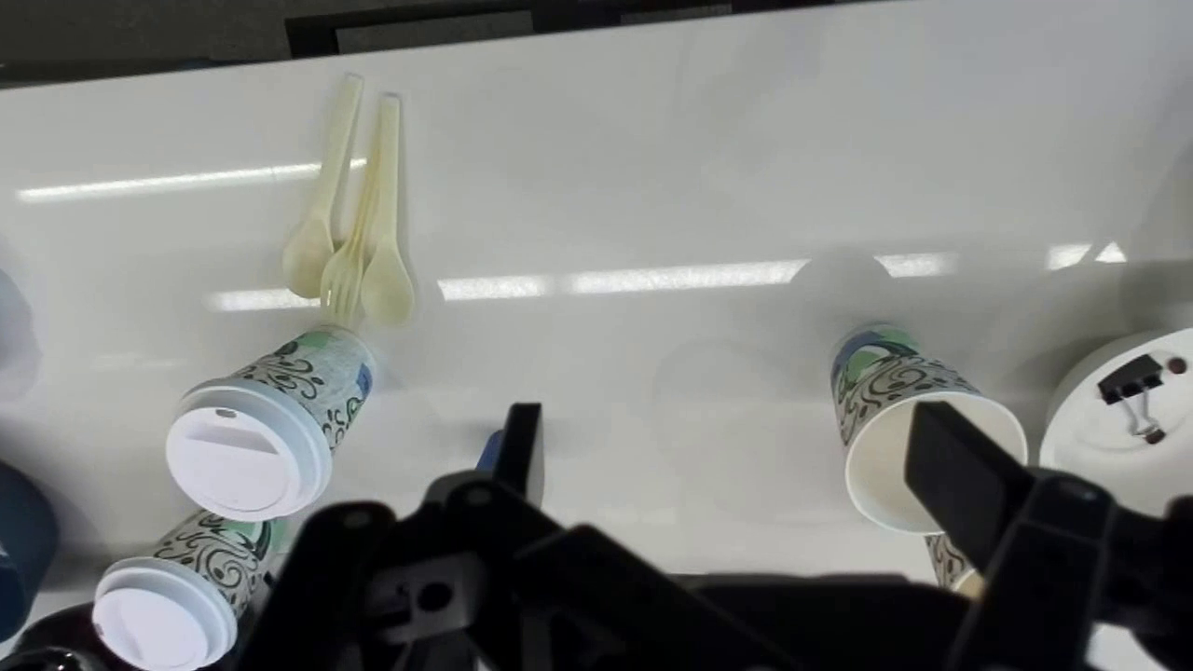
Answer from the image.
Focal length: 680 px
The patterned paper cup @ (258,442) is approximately 3.4 inches in width.
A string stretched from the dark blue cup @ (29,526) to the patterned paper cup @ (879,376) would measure 25.6 inches.
